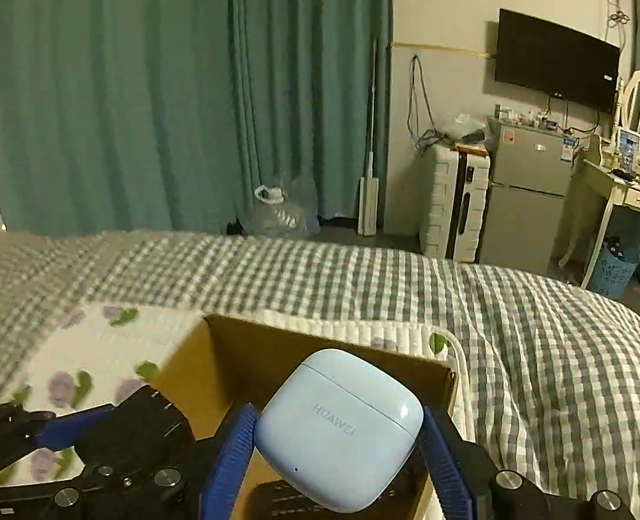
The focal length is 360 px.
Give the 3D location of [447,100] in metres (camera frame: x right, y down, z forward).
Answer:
(0.671, -0.895, 1.752)

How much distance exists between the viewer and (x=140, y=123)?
4.219ft

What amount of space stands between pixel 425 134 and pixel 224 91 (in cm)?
118.2

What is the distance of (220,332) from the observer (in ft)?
1.009

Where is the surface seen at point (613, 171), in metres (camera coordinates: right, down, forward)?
(1.396, -0.498, 1.287)

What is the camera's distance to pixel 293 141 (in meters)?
2.144

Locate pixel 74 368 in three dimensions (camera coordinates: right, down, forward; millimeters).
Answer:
(-313, 123, 364)

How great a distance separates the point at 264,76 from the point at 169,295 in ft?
6.249

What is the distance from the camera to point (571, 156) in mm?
1366

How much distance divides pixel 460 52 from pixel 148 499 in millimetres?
2103

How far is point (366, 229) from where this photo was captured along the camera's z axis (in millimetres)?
2234

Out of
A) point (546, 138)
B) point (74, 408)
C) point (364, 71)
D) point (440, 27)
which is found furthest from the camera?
point (364, 71)

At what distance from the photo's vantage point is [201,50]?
1613 mm

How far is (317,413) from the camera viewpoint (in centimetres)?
10.0

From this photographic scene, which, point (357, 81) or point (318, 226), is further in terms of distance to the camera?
point (318, 226)

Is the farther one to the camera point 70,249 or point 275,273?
point 70,249

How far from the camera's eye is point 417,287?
1.535 feet

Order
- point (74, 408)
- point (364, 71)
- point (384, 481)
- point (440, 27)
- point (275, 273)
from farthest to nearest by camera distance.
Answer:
point (364, 71), point (440, 27), point (275, 273), point (74, 408), point (384, 481)

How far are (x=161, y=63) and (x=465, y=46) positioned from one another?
149.8 cm

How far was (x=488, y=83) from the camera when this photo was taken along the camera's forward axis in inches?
64.23

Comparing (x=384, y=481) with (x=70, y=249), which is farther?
(x=70, y=249)

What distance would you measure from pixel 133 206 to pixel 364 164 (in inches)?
52.15

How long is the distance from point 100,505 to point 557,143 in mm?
1846
